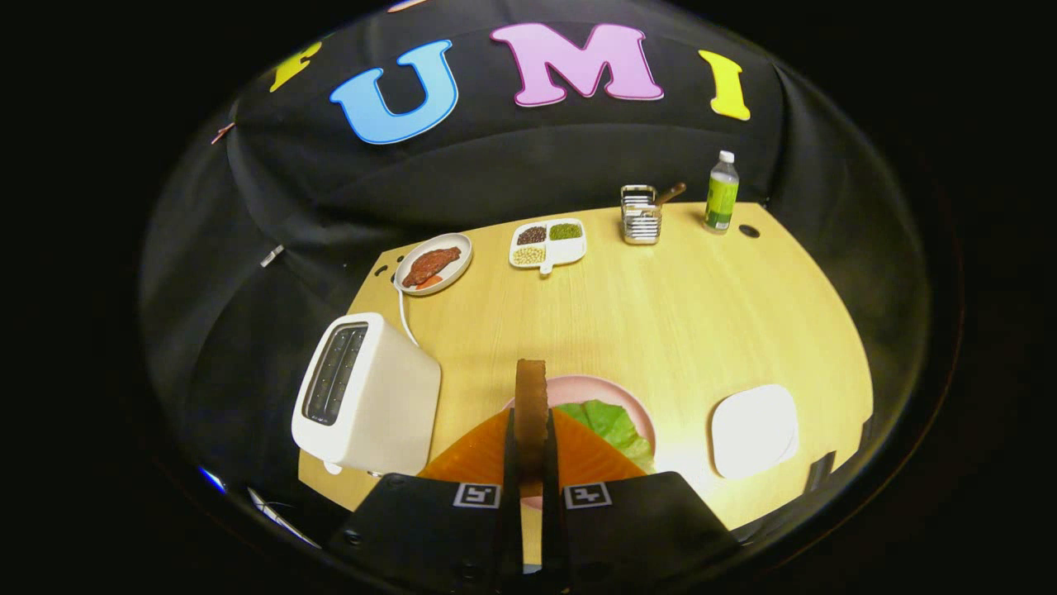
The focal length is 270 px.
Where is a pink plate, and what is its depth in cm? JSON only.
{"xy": [578, 387], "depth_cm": 32.7}
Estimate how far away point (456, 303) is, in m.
0.51
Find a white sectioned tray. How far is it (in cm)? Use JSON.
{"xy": [563, 250], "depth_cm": 52.2}
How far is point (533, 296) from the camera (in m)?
0.47
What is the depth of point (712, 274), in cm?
40.9
